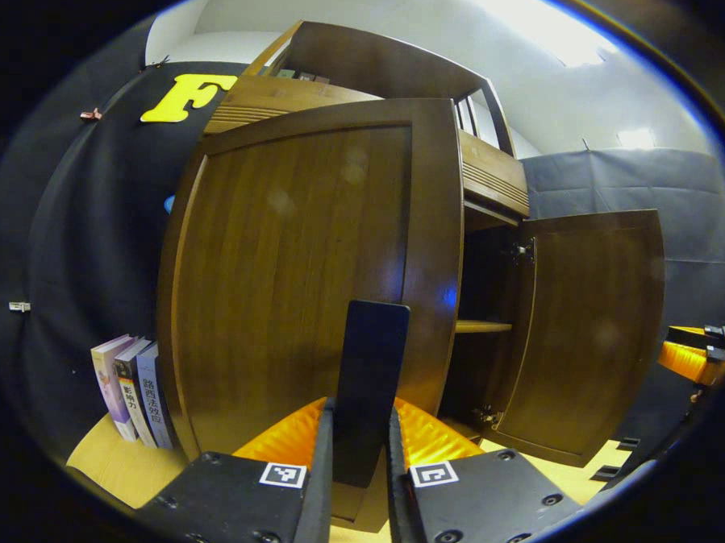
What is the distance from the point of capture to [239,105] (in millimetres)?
245

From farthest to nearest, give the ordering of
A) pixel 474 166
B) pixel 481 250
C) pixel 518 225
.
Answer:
pixel 481 250, pixel 518 225, pixel 474 166

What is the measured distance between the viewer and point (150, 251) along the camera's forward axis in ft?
1.74

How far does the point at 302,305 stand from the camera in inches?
6.59

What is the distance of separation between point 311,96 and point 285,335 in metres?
0.36

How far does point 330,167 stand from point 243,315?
0.468ft

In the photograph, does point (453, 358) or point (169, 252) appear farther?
point (453, 358)

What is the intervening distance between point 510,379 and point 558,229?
32.3 cm

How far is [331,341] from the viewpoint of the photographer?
0.16 metres

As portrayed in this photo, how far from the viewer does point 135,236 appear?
19.69 inches

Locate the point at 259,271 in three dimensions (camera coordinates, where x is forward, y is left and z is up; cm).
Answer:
(18.1, 7.7, 0.0)

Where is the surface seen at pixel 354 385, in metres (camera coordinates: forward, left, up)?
(0.115, 0.004, -0.063)

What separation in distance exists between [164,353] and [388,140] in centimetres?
30.8

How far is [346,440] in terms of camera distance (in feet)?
0.36

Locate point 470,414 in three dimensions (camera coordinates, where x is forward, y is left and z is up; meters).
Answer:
(0.458, -0.245, -0.360)

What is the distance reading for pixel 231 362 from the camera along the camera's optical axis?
181 mm

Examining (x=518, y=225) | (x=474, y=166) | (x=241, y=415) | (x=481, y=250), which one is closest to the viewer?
(x=241, y=415)

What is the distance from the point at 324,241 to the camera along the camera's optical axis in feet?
0.55

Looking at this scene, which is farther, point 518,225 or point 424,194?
point 518,225

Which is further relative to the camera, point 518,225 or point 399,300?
point 518,225

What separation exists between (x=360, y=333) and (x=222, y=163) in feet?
0.73

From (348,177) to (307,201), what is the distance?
3.5 cm

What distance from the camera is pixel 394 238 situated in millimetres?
156
